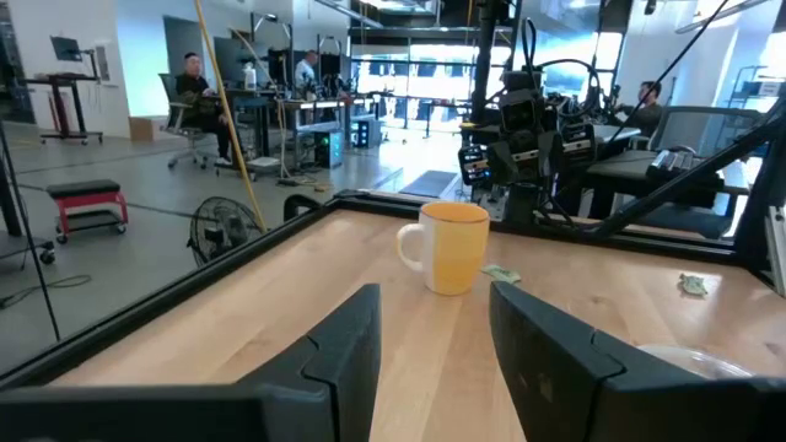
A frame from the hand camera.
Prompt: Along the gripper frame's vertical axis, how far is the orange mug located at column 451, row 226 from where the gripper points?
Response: down 10.2 cm

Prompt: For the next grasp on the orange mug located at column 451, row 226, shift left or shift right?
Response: right

